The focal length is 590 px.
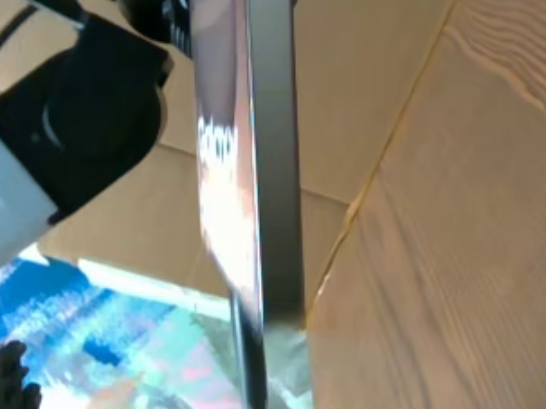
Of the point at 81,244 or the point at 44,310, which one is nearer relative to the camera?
the point at 81,244

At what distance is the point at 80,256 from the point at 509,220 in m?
0.617

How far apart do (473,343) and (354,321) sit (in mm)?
263

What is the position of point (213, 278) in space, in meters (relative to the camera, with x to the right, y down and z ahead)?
(-0.085, 0.105, 0.860)

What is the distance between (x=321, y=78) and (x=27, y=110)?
530 millimetres

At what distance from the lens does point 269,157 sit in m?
0.096

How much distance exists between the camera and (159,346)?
92.6 cm

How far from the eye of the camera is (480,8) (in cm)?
58.9

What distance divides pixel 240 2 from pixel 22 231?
18.0 cm

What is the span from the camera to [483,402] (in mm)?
396

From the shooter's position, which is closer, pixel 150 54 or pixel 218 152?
pixel 218 152

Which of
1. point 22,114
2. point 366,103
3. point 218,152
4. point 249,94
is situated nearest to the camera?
point 249,94

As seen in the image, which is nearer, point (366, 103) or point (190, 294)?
point (366, 103)

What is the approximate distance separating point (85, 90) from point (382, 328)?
1.455 feet

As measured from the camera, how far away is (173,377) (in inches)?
37.54

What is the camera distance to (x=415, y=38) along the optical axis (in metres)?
0.695

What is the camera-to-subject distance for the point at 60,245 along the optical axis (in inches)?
33.08

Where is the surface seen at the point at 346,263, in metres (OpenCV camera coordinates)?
(0.098, 0.077, 0.773)

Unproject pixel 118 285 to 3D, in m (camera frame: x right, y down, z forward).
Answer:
(-0.224, 0.116, 0.870)

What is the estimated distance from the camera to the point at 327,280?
0.842 meters

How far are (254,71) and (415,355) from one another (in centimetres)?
46.2

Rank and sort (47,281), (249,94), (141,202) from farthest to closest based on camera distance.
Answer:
1. (47,281)
2. (141,202)
3. (249,94)

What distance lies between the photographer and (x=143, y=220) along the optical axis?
32.26 inches
